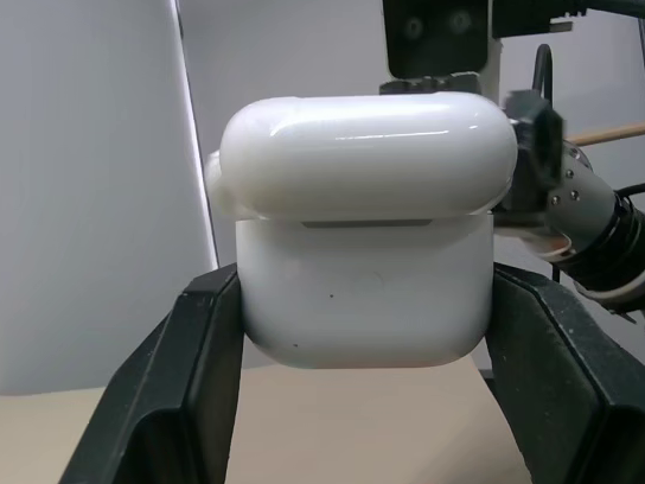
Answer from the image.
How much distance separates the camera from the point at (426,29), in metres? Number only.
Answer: 0.178
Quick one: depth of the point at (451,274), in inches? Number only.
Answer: 3.3
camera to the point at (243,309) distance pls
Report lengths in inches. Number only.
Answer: 3.6
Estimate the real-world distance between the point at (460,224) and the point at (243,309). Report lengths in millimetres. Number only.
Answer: 44
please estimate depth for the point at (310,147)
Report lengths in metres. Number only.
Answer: 0.072
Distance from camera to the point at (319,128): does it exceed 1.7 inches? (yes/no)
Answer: Yes
